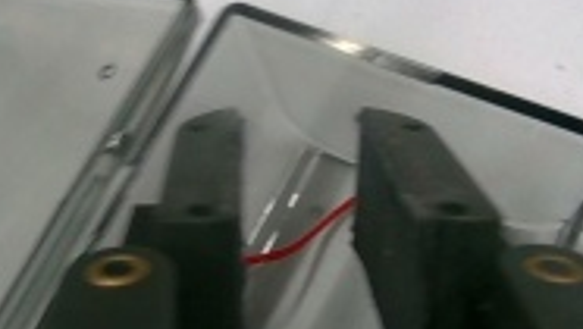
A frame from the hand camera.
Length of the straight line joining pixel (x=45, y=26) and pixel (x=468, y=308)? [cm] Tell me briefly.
A string stretched from pixel (x=45, y=26) to pixel (x=468, y=308) would measure 13.4cm.
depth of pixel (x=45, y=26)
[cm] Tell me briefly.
In camera coordinates, pixel (x=45, y=26) has a depth of 17.1cm.
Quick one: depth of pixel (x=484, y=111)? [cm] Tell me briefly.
The camera is separated from pixel (x=484, y=111) by 9.5cm.
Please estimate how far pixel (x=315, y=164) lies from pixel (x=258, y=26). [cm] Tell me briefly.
A string stretched from pixel (x=315, y=164) to pixel (x=258, y=26) would measure 4.4cm.
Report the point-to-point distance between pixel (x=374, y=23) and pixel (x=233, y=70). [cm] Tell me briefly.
The Euclidean distance from pixel (x=374, y=23) to pixel (x=233, y=70) measures 5.1cm.
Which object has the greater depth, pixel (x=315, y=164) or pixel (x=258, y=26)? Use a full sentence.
Of pixel (x=315, y=164) and pixel (x=258, y=26), the more distant from the viewpoint is pixel (x=315, y=164).
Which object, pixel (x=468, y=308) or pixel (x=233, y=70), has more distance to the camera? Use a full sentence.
Depth comparison of pixel (x=468, y=308) and pixel (x=233, y=70): the farther is pixel (x=233, y=70).
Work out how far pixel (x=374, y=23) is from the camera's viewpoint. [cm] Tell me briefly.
Judging by eye, pixel (x=374, y=23) is 15.5cm from the camera.
